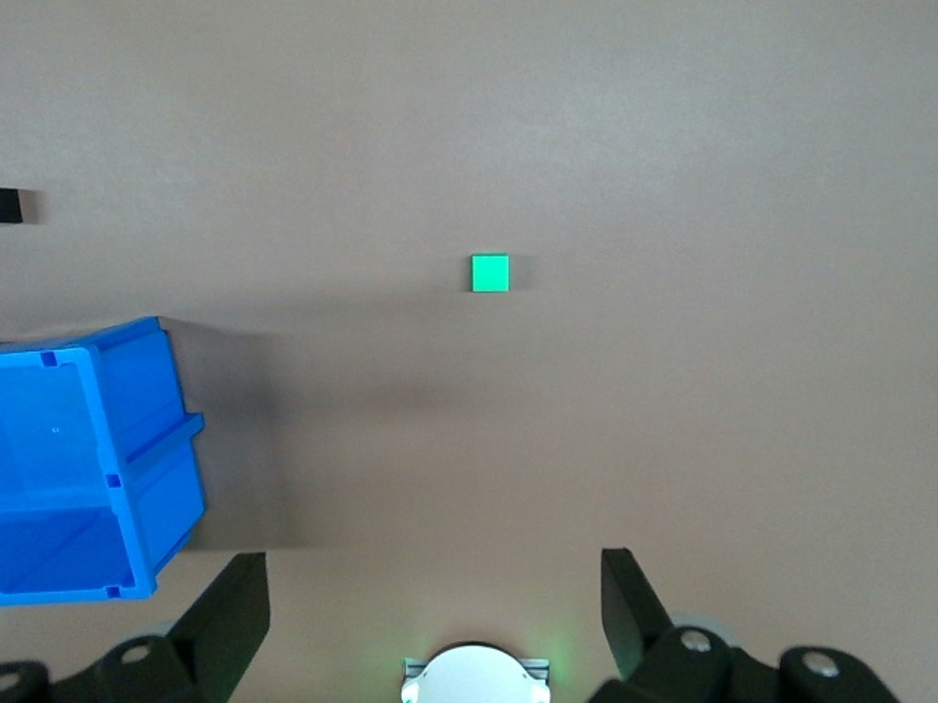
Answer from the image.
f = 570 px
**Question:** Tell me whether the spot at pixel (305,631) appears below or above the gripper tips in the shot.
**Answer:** below

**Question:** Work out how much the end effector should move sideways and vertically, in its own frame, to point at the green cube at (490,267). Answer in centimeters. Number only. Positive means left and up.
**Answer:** [-3.2, 9.8]

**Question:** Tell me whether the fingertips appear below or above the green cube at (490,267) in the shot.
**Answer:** below

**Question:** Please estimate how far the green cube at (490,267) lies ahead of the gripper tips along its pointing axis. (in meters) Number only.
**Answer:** 0.404

